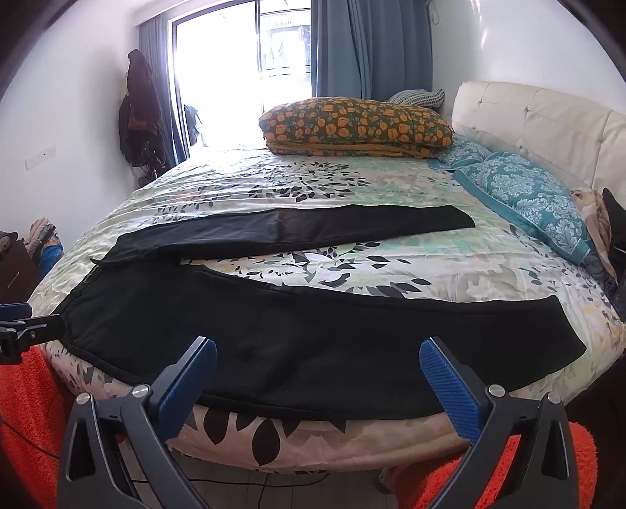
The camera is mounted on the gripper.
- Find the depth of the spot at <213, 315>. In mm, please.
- Close to 292 mm.
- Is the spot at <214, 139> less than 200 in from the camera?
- yes
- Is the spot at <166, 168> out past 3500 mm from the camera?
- no
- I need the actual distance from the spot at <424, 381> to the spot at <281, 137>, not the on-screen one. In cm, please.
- Just about 112.0 cm.
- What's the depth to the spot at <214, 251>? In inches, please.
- Approximately 16.3 in.
